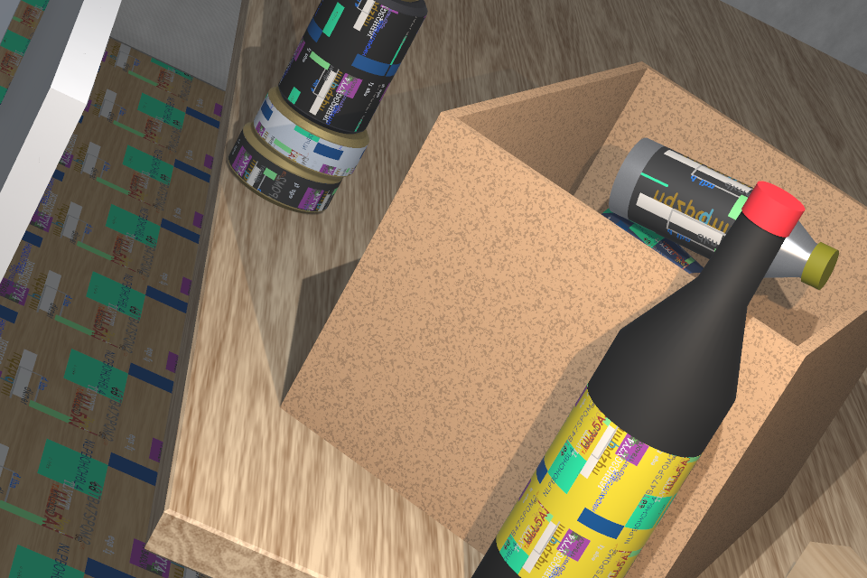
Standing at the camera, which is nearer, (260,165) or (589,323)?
(589,323)

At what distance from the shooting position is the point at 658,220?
5.309 ft

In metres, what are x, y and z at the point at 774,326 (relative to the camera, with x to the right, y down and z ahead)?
(0.250, 0.028, 1.738)

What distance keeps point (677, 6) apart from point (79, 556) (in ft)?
3.376

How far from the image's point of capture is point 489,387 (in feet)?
4.680

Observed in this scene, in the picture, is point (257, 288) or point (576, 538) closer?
point (576, 538)

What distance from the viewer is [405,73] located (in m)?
2.222

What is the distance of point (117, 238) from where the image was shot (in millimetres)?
3790

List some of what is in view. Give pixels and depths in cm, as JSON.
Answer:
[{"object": "bottle", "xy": [703, 209], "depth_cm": 160.1}]

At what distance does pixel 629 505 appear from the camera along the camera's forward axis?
1.327 metres

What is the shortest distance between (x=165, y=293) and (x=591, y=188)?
1.997m

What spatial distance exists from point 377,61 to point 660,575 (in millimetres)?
507

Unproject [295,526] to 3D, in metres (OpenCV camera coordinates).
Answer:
(-0.079, 0.137, 1.364)

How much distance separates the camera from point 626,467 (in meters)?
1.317

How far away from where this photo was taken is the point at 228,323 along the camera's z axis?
5.106ft

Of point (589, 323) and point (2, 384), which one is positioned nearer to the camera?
point (589, 323)

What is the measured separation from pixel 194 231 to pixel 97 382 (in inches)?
26.45

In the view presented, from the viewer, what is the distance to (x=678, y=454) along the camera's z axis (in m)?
1.318
